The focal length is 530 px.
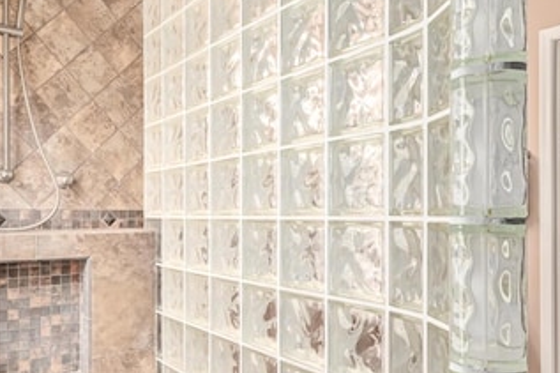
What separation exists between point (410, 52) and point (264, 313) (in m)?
0.83

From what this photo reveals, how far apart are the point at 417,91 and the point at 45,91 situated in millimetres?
1615

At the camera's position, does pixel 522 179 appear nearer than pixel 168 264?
Yes

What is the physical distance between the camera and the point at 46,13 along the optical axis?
2.11 m

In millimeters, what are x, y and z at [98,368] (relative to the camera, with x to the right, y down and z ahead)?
(-713, 711, 1975)

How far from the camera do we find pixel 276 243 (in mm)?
1447

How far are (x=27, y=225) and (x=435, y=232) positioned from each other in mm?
1666

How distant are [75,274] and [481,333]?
66.1 inches

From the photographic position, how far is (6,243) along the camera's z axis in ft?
5.92

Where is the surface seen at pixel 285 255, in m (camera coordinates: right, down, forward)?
(0.01, 0.19, 1.42)

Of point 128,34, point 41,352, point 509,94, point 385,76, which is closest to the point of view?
point 509,94

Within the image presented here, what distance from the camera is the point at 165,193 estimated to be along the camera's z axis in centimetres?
212

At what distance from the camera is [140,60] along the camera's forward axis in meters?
2.34

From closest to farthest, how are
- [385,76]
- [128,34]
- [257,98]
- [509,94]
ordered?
[509,94]
[385,76]
[257,98]
[128,34]

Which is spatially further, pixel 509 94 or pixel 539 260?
pixel 539 260

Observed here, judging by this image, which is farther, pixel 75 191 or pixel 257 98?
pixel 75 191

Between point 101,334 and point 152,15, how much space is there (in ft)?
4.47

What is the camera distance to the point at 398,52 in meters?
1.12

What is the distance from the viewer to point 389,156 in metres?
1.12

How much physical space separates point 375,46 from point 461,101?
0.40m

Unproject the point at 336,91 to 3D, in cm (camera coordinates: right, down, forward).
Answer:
(13, -23, 128)

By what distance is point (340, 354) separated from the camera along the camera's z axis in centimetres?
125

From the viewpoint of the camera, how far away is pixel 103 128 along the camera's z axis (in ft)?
7.32
